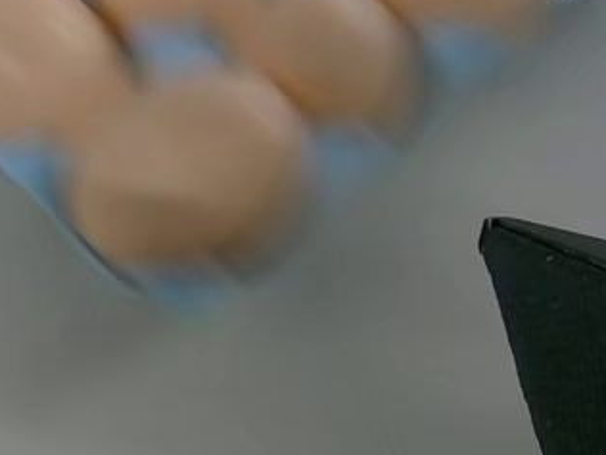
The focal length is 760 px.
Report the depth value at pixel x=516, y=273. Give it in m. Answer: 0.101 m
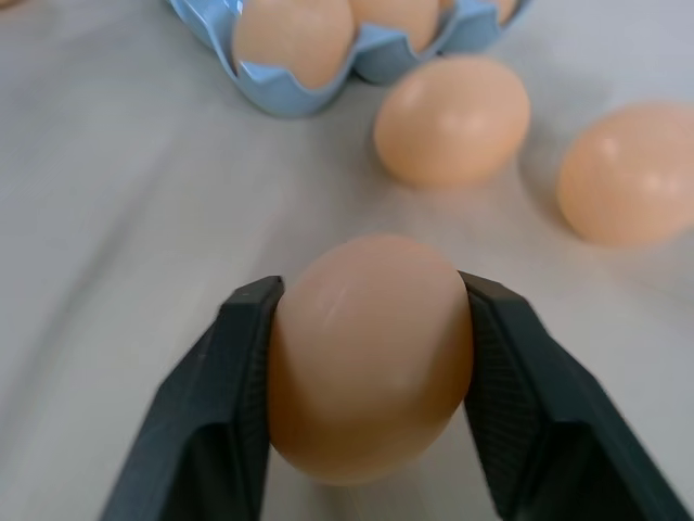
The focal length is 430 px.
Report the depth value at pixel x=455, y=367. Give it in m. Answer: 0.078 m
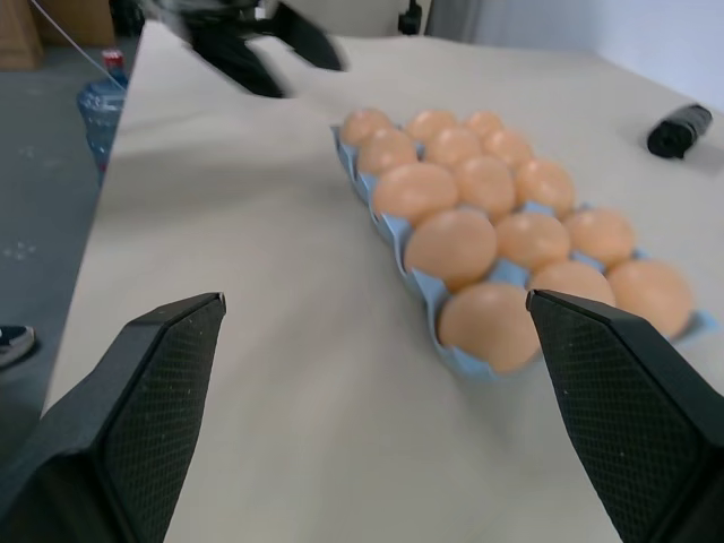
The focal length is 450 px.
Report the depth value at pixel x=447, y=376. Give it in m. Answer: 0.210 m
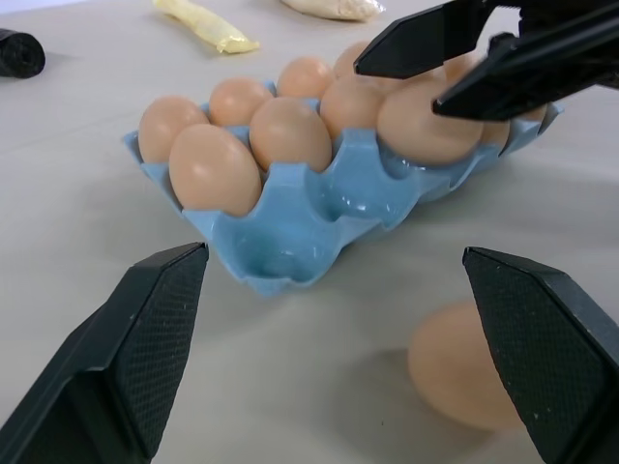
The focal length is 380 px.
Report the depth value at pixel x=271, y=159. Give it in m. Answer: 0.180 m
